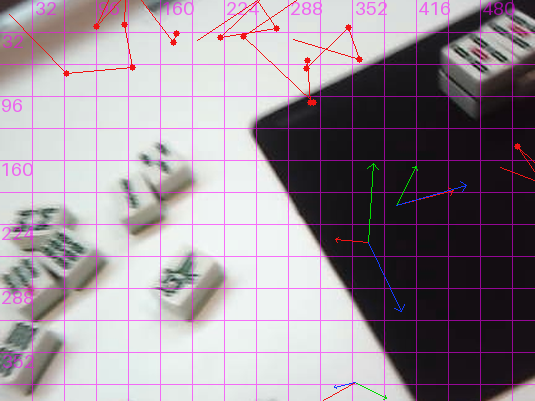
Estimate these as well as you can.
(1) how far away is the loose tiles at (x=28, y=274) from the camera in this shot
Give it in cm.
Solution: roughly 42.4 centimetres
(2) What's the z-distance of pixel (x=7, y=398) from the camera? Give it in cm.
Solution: roughly 38.8 centimetres
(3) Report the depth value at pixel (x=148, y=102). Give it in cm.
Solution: roughly 55.6 centimetres
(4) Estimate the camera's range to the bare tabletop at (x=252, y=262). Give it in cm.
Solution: roughly 40.3 centimetres
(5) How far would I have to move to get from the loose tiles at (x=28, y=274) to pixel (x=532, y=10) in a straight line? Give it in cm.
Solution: roughly 46.1 centimetres
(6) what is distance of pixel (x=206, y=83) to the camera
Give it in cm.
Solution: roughly 54.9 centimetres
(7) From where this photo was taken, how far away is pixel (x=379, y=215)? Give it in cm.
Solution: roughly 39.6 centimetres
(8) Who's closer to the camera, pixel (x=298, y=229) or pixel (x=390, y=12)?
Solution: pixel (x=298, y=229)
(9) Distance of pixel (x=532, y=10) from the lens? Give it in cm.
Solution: roughly 48.1 centimetres
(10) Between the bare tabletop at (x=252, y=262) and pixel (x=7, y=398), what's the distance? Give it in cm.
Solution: roughly 19.5 centimetres
